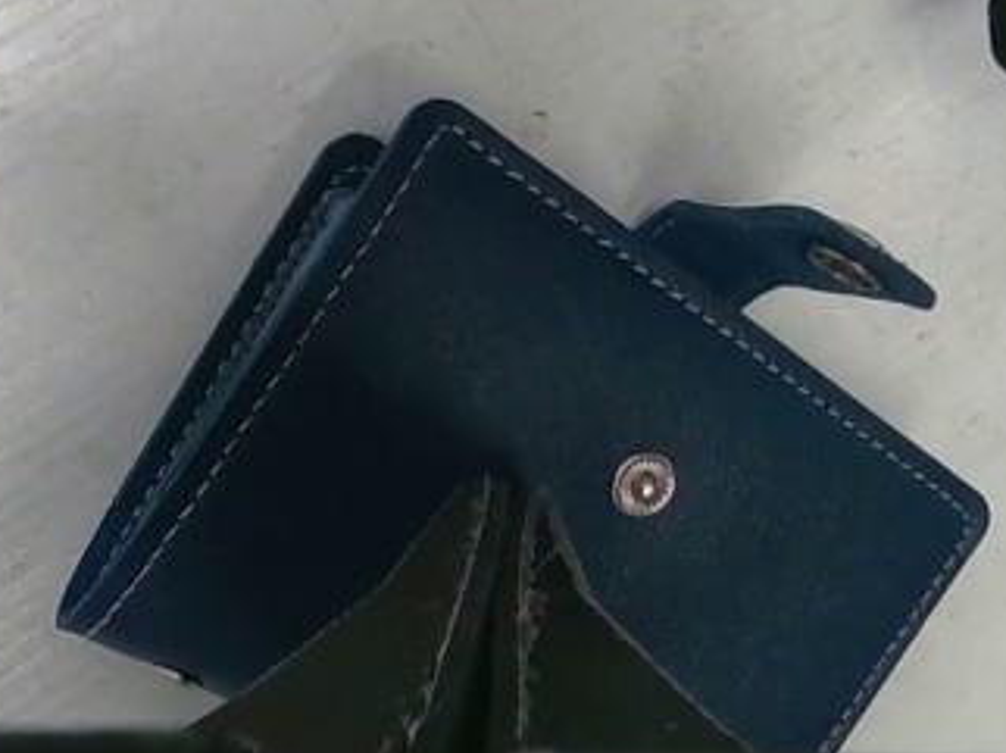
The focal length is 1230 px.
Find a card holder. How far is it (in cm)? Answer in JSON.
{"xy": [445, 320], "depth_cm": 15.0}
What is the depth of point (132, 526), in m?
0.149
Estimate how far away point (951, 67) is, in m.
0.193
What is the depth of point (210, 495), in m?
0.146
